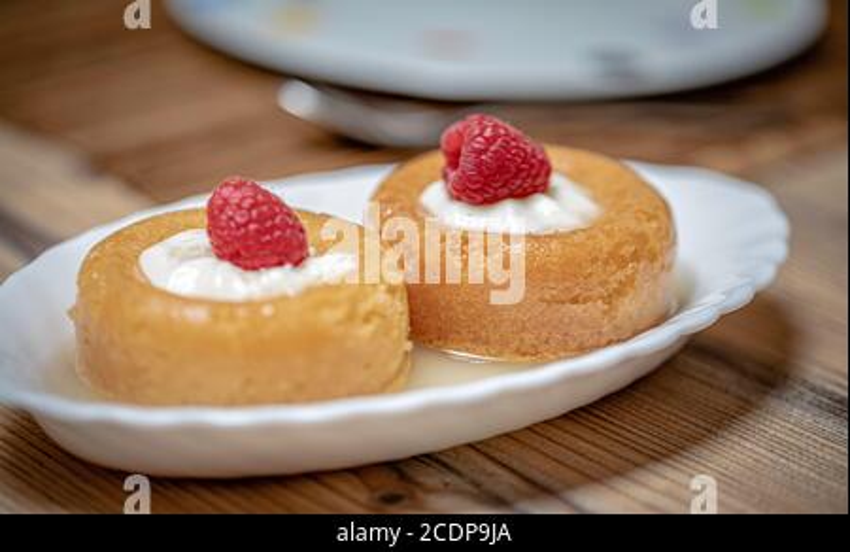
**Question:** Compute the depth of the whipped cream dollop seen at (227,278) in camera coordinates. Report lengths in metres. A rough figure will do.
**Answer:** About 0.36 metres

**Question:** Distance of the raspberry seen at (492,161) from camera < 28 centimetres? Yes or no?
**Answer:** No

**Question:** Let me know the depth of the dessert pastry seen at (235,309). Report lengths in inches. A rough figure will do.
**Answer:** About 14 inches

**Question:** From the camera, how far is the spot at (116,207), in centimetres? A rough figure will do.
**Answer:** About 49 centimetres

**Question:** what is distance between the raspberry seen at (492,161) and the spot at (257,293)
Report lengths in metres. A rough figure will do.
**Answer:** About 0.06 metres

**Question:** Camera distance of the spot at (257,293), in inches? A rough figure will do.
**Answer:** About 14 inches

